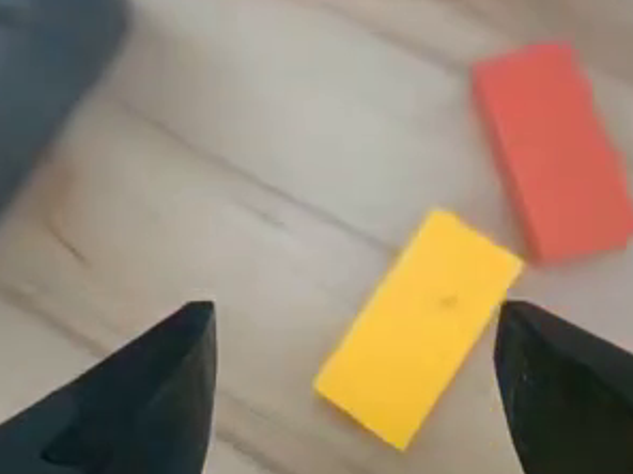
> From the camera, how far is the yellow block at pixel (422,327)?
approximately 186 millimetres
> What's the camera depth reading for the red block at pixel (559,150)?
approximately 195 millimetres
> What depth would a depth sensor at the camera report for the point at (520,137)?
approximately 196 millimetres
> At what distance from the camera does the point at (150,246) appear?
approximately 212 millimetres
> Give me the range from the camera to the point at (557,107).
approximately 198 millimetres
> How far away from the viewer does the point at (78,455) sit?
approximately 60 millimetres
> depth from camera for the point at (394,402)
approximately 181 millimetres
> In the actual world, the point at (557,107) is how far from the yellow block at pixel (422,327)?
approximately 74 millimetres
